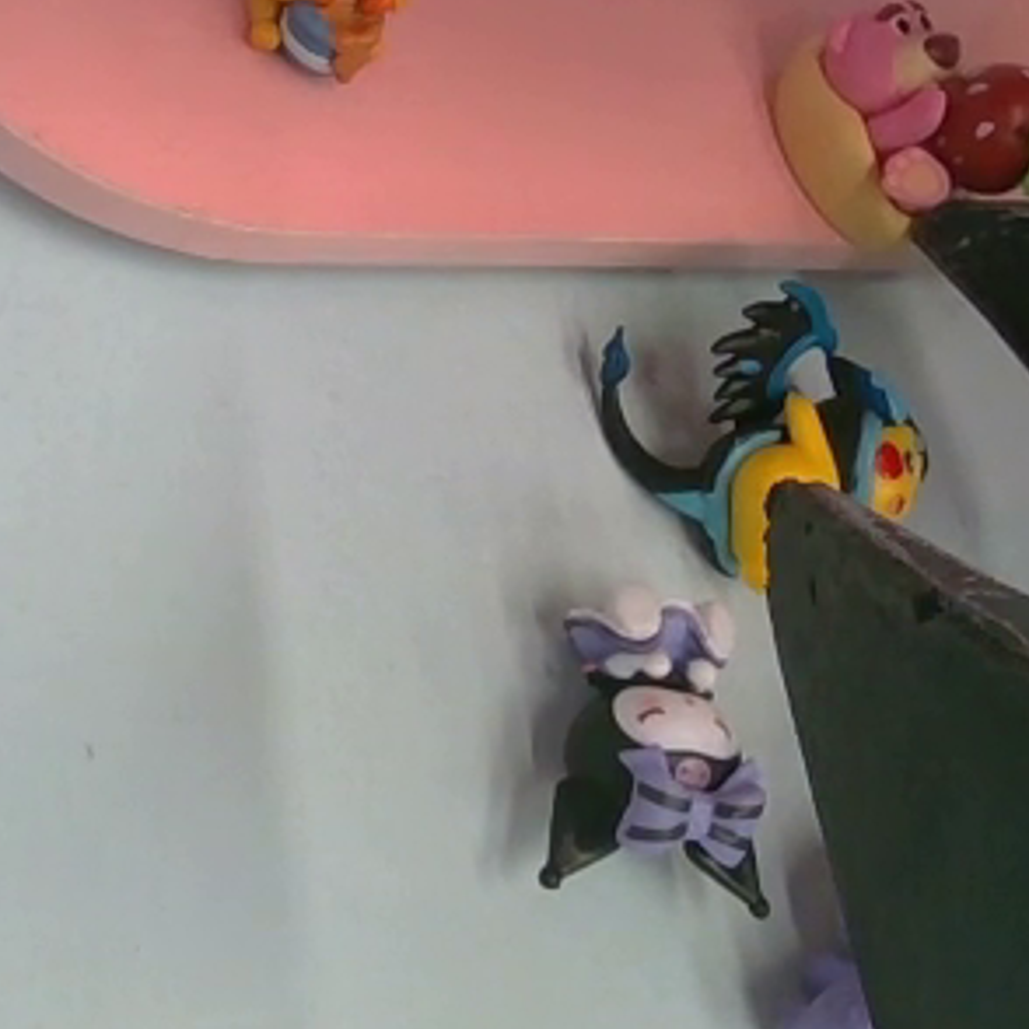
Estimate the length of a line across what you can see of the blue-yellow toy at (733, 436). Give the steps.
Actual size ≈ 5.8 cm
Endpoints: (643, 485), (862, 368)
Apparent size = √((862 - 643)² + (485 - 368)²) = 248 px
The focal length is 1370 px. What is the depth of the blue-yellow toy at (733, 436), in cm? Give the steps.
Distance = focal length × actual size / apparent size = 1370 × 5.8 / 248 = 32.0 cm
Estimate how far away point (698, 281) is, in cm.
36.1
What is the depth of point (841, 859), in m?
0.126
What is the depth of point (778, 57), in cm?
36.4
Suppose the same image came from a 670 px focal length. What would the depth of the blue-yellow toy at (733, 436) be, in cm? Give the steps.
Distance = focal length × actual size / apparent size = 670 × 5.8 / 248 = 15.7 cm
